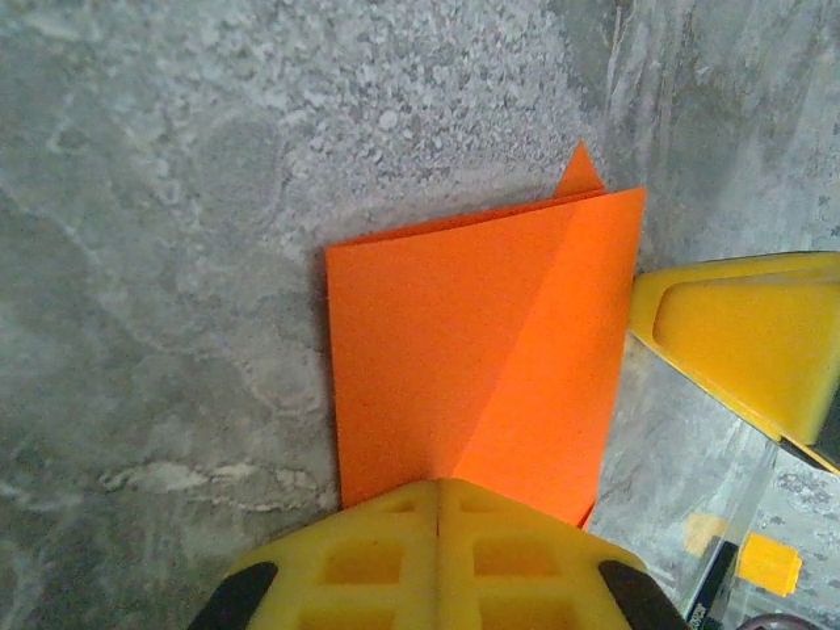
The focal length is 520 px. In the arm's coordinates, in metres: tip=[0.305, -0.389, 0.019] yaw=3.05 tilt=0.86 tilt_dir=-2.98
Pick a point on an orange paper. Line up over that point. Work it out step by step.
Orange paper: pixel (477, 324)
Where the gripper would land: (421, 502)
Offset right in the image ≈ 0.011 m
Offset up in the image ≈ 0.033 m
Image right, in the arm's axes = (cos(yaw), sin(yaw)) = (cos(3.05), sin(3.05)) = (-0.996, 0.091)
Image up, in the arm's axes = (-sin(yaw), cos(yaw)) = (-0.091, -0.996)
Move = offset right × image right + offset up × image up = 0.011 × (-0.996, 0.091) + 0.033 × (-0.091, -0.996) = (-0.014, -0.032) m
Goal = tip + move = (0.305, -0.389) + (-0.014, -0.032) = (0.291, -0.421) m
Length of the move = √((-0.014)² + (-0.032)²) = 0.035 m
Lined up already (within 0.02 m)? 0.035 ≥ 0.02, so no
